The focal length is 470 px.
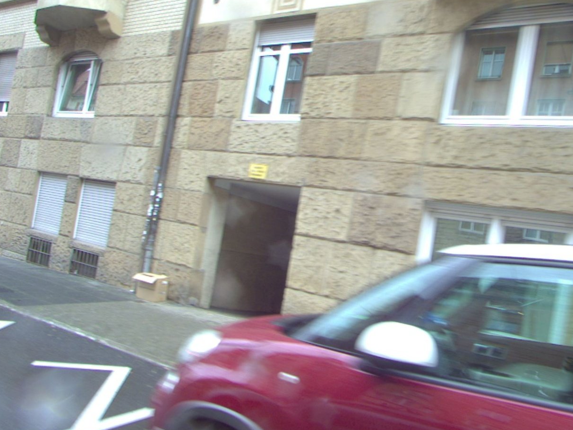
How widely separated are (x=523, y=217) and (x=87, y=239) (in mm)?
9274

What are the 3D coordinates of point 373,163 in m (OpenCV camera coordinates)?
(1.32, -0.74, 6.94)

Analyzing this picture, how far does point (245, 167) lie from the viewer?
27.6ft

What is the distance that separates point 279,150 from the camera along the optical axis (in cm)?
802

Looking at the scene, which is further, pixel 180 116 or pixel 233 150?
pixel 180 116

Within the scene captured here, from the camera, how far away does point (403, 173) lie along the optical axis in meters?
6.64

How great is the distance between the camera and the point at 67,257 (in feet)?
36.9

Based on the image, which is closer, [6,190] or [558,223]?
[558,223]

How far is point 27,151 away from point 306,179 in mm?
8891

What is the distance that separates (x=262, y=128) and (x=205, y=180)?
4.96 ft

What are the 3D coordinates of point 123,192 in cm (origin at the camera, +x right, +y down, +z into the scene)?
(-345, -45, 1035)

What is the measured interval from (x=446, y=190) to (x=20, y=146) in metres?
11.6

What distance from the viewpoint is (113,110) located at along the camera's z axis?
36.0 feet

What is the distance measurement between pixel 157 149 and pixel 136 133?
771 millimetres

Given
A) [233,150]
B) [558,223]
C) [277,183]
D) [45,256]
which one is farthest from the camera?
[45,256]

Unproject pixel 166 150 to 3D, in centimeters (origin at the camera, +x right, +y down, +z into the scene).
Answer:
(-234, -122, 956)

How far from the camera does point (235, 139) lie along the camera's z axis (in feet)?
28.4

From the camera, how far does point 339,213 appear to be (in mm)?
7201

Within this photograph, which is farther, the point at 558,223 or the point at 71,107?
the point at 71,107

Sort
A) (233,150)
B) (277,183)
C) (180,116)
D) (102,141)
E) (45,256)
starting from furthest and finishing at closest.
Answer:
(45,256)
(102,141)
(180,116)
(233,150)
(277,183)

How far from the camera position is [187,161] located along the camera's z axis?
367 inches

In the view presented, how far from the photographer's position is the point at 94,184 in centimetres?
1122

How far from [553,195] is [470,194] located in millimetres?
1006
